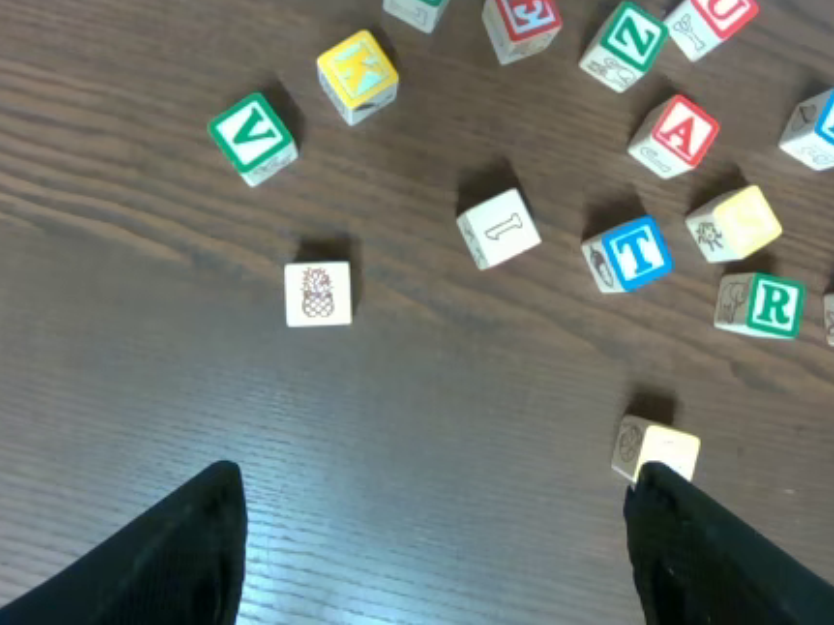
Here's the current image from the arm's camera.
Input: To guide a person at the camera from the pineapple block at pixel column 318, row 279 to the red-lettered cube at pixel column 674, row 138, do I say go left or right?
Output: right
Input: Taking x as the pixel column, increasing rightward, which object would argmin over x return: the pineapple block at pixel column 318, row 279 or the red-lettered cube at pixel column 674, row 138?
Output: the pineapple block
